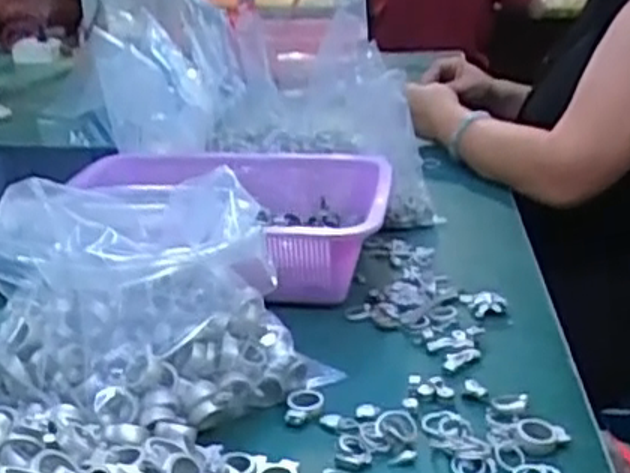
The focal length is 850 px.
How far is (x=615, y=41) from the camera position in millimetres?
859

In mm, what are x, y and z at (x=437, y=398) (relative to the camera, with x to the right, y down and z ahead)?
(83, 111, 573)

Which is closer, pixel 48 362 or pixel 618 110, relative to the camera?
pixel 48 362

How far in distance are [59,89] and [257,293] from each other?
865 mm

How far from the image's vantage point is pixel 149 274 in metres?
0.48

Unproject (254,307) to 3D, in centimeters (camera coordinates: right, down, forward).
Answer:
(-4.2, 4.9, 58.2)

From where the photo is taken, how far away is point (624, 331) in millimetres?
1054

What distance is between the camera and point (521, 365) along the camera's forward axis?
0.62m

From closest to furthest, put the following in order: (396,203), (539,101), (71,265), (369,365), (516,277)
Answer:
(71,265), (369,365), (516,277), (396,203), (539,101)

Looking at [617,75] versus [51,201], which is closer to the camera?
[51,201]

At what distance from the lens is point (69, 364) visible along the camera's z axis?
0.55 metres

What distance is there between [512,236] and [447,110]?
0.28m

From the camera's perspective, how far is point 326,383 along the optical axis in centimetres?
60.5

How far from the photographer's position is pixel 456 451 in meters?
0.52

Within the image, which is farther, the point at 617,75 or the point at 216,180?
the point at 617,75

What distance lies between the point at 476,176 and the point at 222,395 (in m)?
0.52

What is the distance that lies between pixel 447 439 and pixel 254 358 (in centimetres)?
14.2

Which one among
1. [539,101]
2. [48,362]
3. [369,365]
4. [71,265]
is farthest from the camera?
[539,101]

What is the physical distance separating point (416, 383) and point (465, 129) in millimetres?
449

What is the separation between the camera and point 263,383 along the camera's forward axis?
0.57 m

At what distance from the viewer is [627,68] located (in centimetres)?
86.9

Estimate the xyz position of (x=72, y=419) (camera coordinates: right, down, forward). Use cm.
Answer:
(-14.1, 10.6, 48.4)

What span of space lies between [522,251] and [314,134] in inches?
11.90
